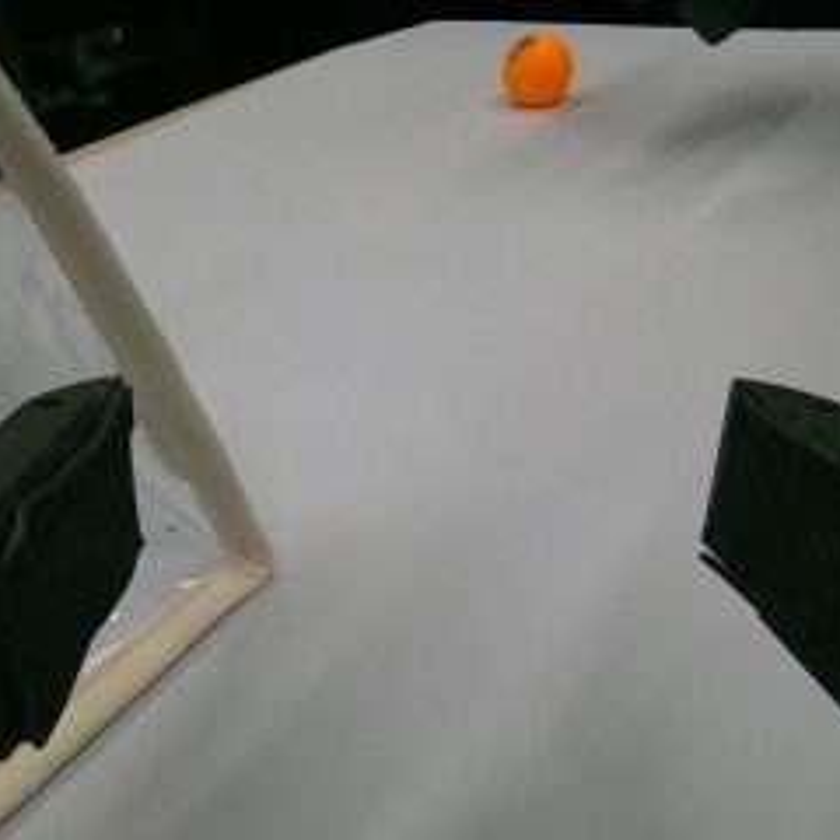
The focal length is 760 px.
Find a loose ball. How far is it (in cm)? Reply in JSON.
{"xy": [537, 68], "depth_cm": 42.9}
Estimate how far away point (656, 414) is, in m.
0.221
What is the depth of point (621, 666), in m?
0.159
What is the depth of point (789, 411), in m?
0.089
